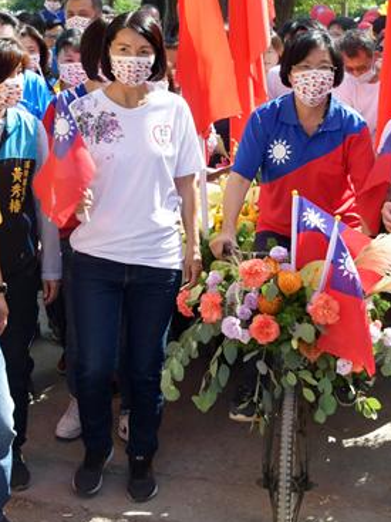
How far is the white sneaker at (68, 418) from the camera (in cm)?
468.0
